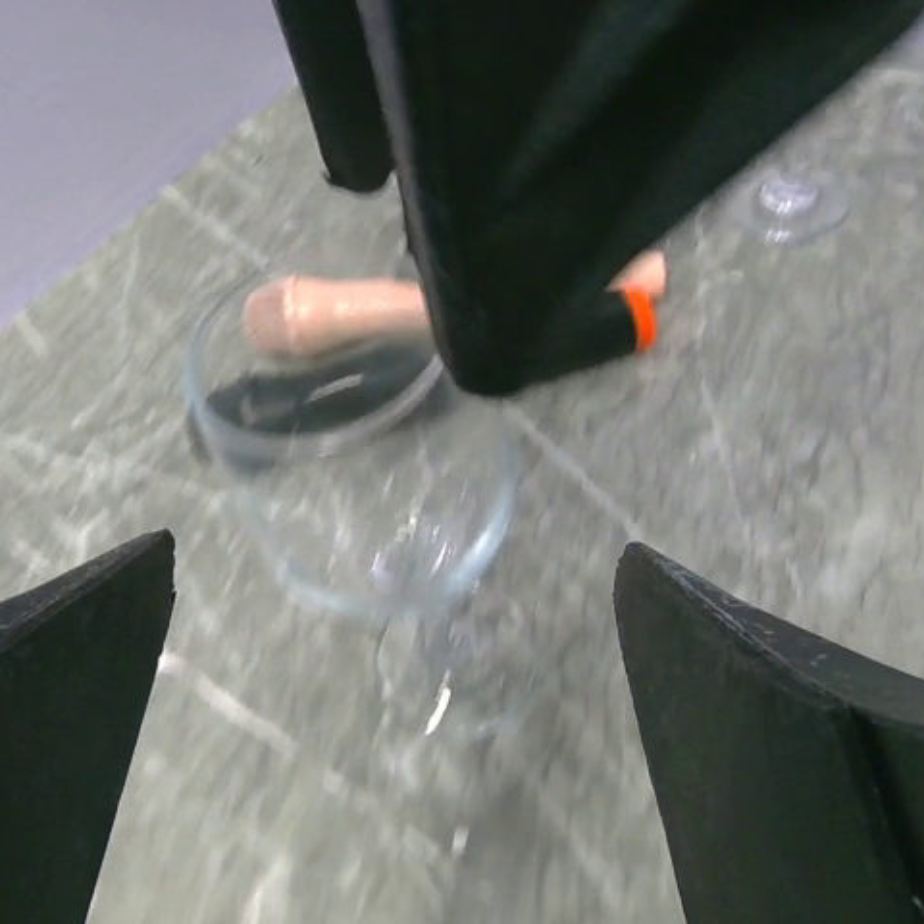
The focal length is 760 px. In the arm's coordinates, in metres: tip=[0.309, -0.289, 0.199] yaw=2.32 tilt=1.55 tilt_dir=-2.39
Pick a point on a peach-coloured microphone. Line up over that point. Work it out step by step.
Peach-coloured microphone: pixel (299, 316)
Going straight down, the gripper lands at: (499, 798)
Gap right in the image: about -0.092 m
Gap up in the image: about 0.240 m
Image right, in the arm's axes = (cos(yaw), sin(yaw)) = (cos(2.32), sin(2.32)) = (-0.681, 0.732)
Image up, in the arm's axes = (-sin(yaw), cos(yaw)) = (-0.732, -0.681)
Move = gap right * image right + gap up * image up = -0.092 * (-0.681, 0.732) + 0.240 * (-0.732, -0.681) = (-0.113, -0.231) m
Target = tip + move = (0.309, -0.289) + (-0.113, -0.231) = (0.196, -0.520) m
Length of the move = sqrt((-0.113)^2 + (-0.231)^2) = 0.257 m
Already lined up (within 0.02 m)? 0.257 >= 0.02, so no
